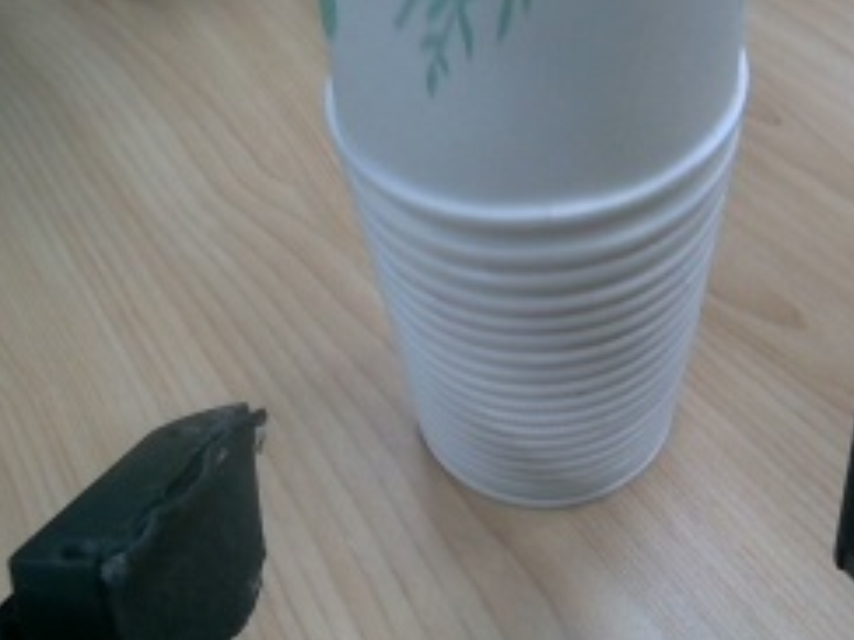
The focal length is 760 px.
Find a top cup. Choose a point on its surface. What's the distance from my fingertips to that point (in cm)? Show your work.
Where the fingertips would meet: at (547, 463), depth ≈ 11.2 cm
Top cup: at (530, 96), depth ≈ 10.2 cm
Ahead = object depth - fingertip depth = 10.2 - 11.2 = -1.0 cm
Right of the fingertips ≈ -0.3 cm
Down from the fingertips ≈ -5.0 cm
Straight-line distance = sqrt(ahead^2 + right^2 + down^2) = sqrt((-1.0)^2 + (-0.3)^2 + (-5.0)^2) = 5.1 cm
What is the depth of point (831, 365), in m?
0.21
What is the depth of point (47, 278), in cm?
25.7
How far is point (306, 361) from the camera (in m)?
0.23
